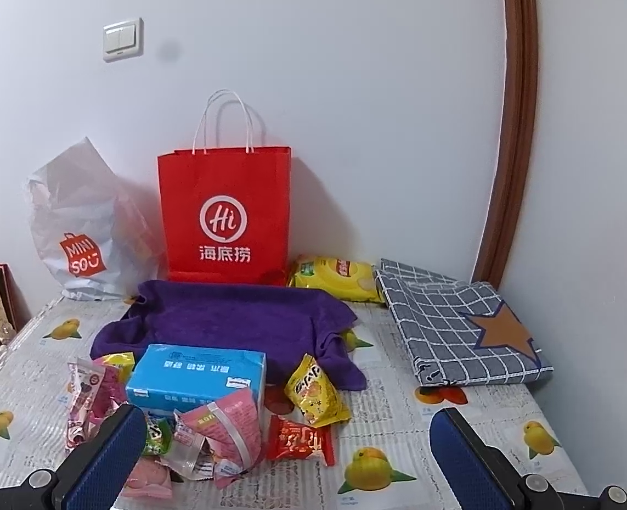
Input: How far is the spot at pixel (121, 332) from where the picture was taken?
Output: The spot at pixel (121, 332) sits about 44.5 centimeters away.
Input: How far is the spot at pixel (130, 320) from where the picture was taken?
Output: The spot at pixel (130, 320) sits about 45.9 centimeters away.
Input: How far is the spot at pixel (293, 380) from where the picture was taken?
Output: The spot at pixel (293, 380) sits about 39.1 centimeters away.
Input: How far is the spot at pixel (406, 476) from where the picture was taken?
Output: The spot at pixel (406, 476) sits about 29.2 centimeters away.
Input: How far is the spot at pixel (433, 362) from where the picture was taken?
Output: The spot at pixel (433, 362) sits about 43.7 centimeters away.
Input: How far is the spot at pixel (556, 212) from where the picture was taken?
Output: The spot at pixel (556, 212) sits about 50.7 centimeters away.
